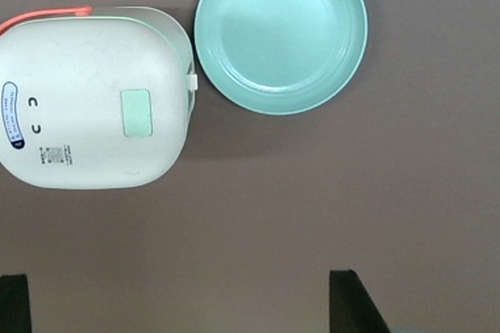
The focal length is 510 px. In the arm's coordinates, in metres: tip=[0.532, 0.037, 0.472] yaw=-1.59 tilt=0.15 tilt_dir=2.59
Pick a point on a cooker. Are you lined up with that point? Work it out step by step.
Cooker: pixel (86, 98)
Where the gripper would land: (240, 35)
Offset right in the picture ~ -0.129 m
Offset up in the picture ~ -0.028 m
Picture right, in the arm's axes = (cos(yaw), sin(yaw)) = (cos(-1.59), sin(-1.59)) = (-0.019, -1.000)
Picture up, in the arm's axes = (-sin(yaw), cos(yaw)) = (1.000, -0.019)
Move = offset right * picture right + offset up * picture up = -0.129 * (-0.019, -1.000) + (-0.028) * (1.000, -0.019) = (-0.026, 0.130) m
New position = tip + move = (0.532, 0.037) + (-0.026, 0.130) = (0.506, 0.167) m
Distance to move = sqrt((-0.026)**2 + 0.130**2) = 0.133 m
Lined up (within 0.02 m)? 0.133 >= 0.02, so no
